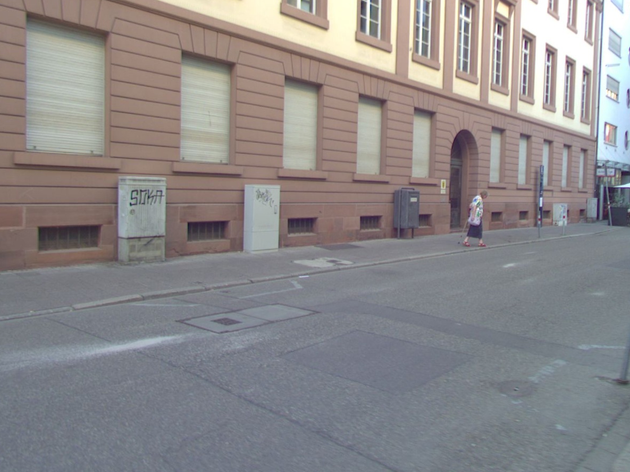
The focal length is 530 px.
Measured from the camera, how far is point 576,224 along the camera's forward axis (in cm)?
2575

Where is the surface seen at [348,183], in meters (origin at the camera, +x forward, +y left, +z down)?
(14.33, -0.94, -1.37)

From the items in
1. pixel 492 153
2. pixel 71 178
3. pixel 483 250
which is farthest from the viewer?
pixel 492 153

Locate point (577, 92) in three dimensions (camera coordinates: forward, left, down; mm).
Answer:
(26867, -14035, -7492)

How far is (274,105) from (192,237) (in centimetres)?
351

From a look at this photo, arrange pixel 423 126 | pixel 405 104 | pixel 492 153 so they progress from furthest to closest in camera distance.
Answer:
1. pixel 492 153
2. pixel 423 126
3. pixel 405 104

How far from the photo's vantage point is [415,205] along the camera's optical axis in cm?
1574

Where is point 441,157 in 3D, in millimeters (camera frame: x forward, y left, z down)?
(17625, -4315, -2608)

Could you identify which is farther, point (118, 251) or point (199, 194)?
point (199, 194)

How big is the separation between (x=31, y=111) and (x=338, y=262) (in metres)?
6.28

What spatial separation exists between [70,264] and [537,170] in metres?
20.4

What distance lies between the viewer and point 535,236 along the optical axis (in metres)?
19.1

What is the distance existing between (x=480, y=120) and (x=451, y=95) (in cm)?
242

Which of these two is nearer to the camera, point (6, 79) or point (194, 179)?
point (6, 79)

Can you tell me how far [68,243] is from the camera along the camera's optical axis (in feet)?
31.5

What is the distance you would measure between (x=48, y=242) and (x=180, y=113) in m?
3.36

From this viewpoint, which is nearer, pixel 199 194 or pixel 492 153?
pixel 199 194

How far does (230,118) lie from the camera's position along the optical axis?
1176 cm

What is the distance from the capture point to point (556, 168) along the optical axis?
25.3 metres

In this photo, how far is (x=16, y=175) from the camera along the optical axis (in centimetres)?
882

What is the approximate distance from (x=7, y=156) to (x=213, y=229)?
405 centimetres

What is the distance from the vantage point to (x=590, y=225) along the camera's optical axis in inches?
1013

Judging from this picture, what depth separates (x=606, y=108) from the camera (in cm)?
3080
